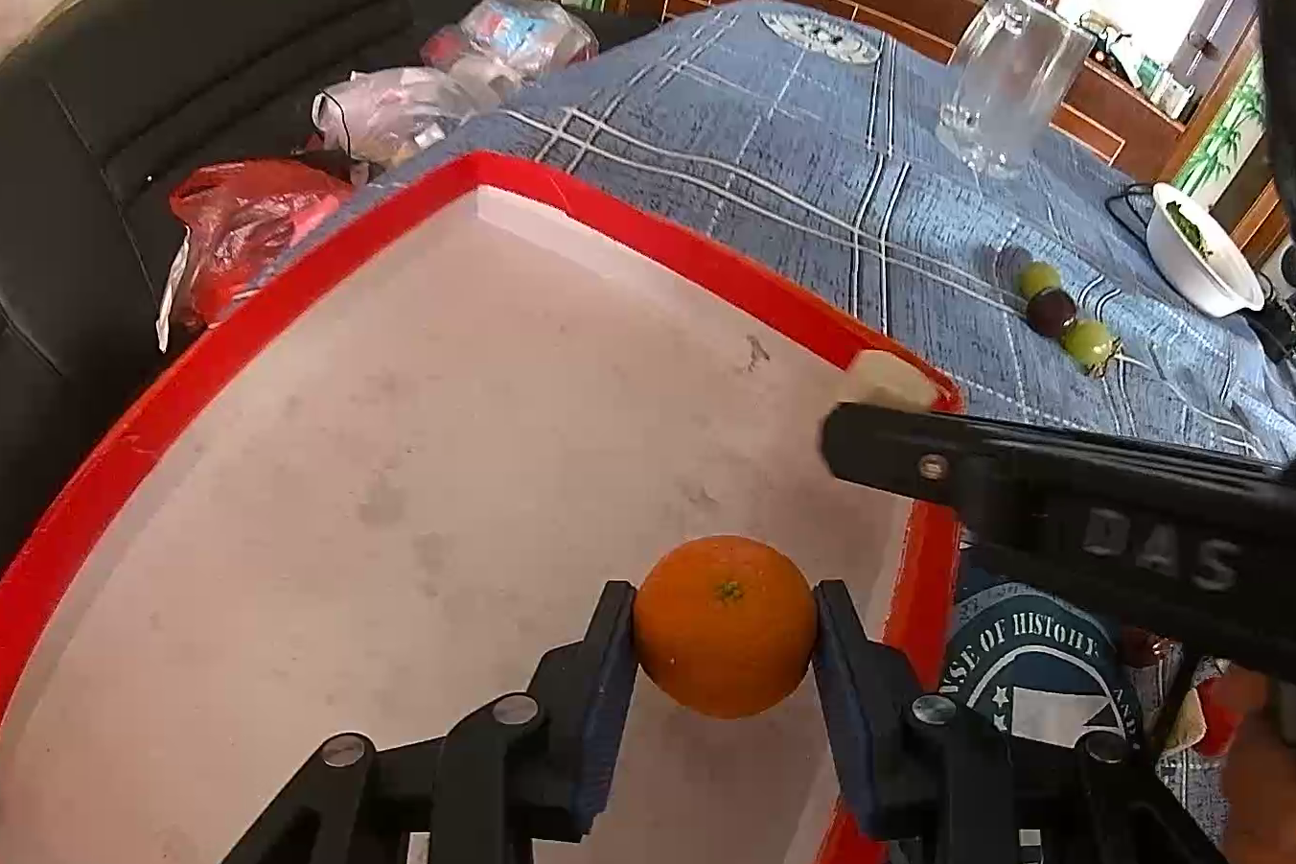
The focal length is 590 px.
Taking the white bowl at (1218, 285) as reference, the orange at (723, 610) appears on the left side in the photo.
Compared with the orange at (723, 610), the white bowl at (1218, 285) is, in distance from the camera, farther.
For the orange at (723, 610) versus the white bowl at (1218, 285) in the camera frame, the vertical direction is down.
